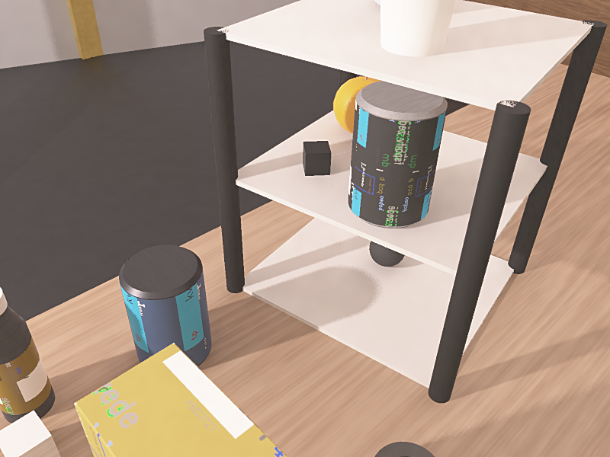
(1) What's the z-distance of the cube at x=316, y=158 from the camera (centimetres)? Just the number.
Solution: 54.7
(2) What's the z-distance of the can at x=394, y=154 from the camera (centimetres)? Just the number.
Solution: 44.1
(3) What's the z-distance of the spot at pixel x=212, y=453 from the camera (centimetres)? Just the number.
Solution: 25.7
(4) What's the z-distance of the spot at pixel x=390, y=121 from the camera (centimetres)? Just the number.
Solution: 42.6
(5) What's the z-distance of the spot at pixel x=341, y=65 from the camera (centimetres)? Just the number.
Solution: 41.4
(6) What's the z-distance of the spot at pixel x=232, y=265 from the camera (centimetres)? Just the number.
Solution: 61.0
